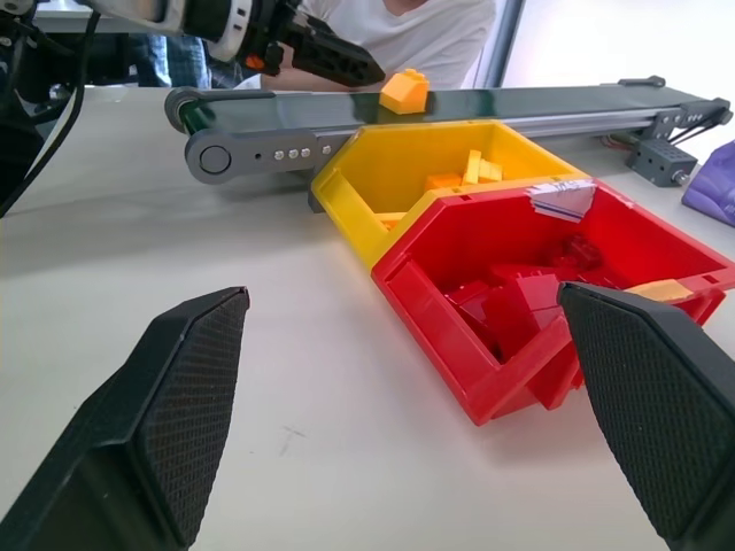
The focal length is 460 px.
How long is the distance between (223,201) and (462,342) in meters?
0.257

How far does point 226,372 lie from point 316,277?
24.2 centimetres

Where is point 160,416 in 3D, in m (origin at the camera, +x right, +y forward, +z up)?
(-0.028, 0.061, -0.019)

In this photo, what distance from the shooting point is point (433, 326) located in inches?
9.94

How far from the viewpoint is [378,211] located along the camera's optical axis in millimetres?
392

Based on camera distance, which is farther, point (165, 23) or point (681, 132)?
point (681, 132)

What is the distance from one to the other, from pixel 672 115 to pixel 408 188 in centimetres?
42.3

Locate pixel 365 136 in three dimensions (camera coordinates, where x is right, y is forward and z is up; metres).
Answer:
(0.003, 0.361, 0.111)

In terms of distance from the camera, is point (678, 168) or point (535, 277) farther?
point (678, 168)

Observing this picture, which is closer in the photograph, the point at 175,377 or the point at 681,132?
the point at 175,377

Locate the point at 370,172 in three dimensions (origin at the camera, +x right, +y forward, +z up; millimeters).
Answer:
(6, 375, 84)

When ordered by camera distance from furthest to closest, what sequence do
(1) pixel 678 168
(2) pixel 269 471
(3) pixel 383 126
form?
1. (1) pixel 678 168
2. (3) pixel 383 126
3. (2) pixel 269 471

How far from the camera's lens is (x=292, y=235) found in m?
0.369

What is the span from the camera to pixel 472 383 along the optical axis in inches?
8.86

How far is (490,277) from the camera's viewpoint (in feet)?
0.990

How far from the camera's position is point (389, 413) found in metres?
0.242

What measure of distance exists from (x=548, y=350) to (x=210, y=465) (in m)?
0.163

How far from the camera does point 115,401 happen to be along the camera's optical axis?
6.1 centimetres

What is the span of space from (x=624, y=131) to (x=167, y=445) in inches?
25.36

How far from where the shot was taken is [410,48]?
832 mm

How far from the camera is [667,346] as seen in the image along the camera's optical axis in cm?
6.9

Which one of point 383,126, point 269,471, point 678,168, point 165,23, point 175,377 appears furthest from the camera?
point 678,168

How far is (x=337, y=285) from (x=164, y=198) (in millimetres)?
184
